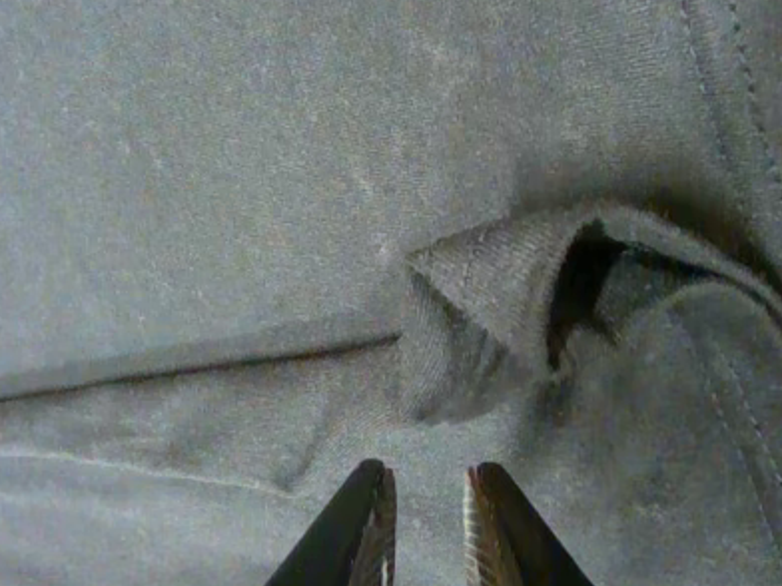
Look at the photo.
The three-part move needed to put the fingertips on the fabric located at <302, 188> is 3 cm left, 3 cm up and 6 cm forward.
